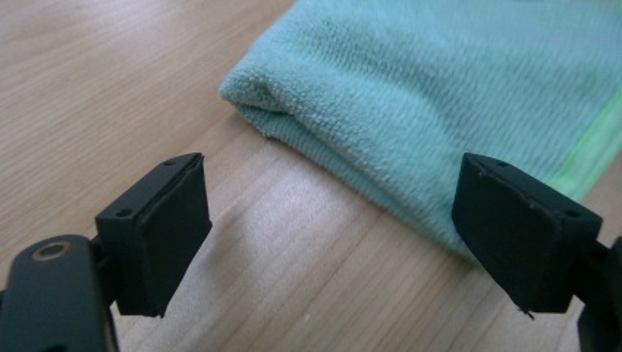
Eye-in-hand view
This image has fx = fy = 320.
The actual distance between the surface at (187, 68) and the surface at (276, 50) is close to 5.7 centimeters.
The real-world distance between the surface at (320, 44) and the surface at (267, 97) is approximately 2.6 centimeters.
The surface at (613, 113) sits 10.7 centimeters from the camera.
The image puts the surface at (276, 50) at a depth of 10.9 centimeters.
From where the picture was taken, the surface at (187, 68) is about 14.4 centimeters away.
